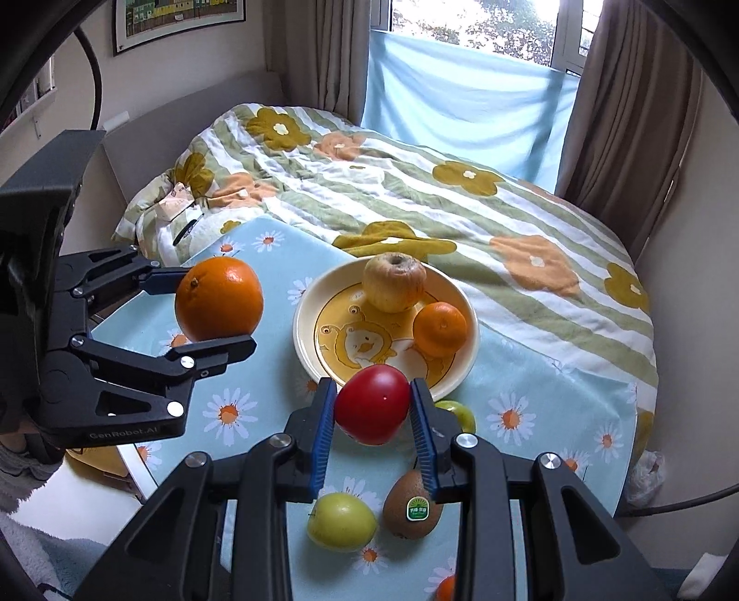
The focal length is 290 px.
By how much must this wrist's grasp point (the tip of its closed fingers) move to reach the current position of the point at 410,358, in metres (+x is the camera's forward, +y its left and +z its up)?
(0.172, -0.041, -0.009)

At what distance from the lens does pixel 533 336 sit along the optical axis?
0.546m

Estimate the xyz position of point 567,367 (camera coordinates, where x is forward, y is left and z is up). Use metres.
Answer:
(0.326, -0.279, -0.073)

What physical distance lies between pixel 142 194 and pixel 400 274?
3.901ft

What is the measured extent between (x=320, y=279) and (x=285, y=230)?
17.3 centimetres

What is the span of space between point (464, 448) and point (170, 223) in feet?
3.582

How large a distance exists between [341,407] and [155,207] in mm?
1090

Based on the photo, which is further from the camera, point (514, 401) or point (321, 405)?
point (514, 401)

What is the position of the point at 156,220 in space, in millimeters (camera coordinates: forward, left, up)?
(780, 787, 352)

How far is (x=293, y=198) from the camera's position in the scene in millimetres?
867

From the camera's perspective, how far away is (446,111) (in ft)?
3.777

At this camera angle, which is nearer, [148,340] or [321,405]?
[321,405]

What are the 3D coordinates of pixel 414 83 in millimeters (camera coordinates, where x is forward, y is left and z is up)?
(1105, -227, 1219)

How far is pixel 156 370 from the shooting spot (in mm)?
99

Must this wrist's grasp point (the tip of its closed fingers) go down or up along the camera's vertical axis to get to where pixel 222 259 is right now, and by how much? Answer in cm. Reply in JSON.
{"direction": "up", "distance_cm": 7.0}

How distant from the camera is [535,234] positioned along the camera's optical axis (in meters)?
0.759

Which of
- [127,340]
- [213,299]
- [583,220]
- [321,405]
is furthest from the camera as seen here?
[583,220]

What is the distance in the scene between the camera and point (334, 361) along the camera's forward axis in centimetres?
29.7

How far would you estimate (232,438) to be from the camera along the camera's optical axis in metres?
0.244

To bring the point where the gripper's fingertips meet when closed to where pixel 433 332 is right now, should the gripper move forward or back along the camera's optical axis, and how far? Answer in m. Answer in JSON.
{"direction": "forward", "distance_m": 0.146}

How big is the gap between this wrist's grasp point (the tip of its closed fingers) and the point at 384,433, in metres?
0.026

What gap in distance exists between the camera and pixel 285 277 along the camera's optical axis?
1.251 ft

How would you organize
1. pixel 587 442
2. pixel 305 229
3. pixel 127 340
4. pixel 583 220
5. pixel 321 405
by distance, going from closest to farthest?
pixel 321 405 → pixel 587 442 → pixel 127 340 → pixel 305 229 → pixel 583 220

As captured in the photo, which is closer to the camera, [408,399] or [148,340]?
[408,399]

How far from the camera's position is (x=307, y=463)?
0.222 ft

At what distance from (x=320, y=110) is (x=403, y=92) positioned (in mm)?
464

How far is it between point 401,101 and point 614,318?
1435 mm
